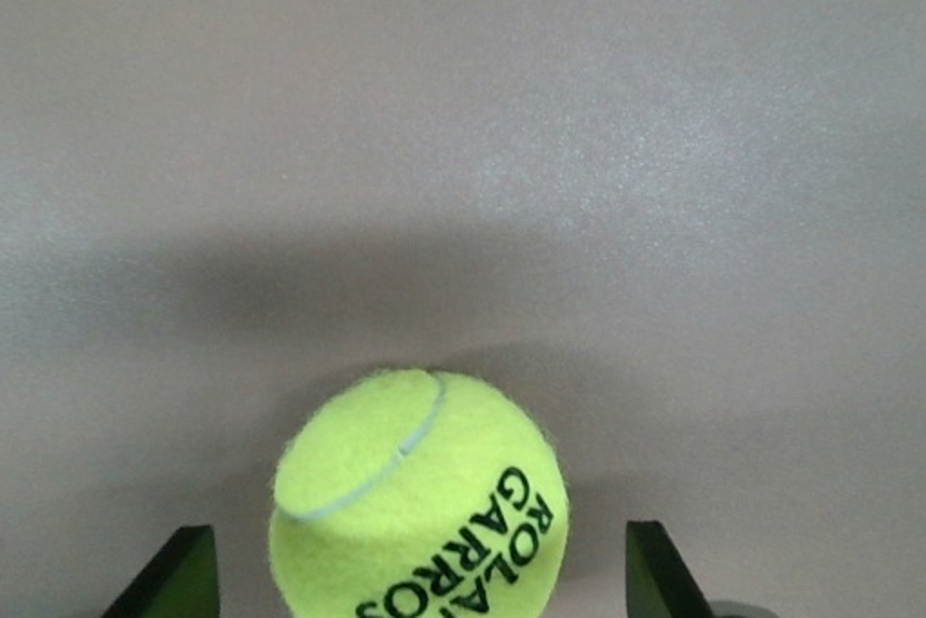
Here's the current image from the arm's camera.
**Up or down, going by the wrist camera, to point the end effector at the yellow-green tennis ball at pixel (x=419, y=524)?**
up

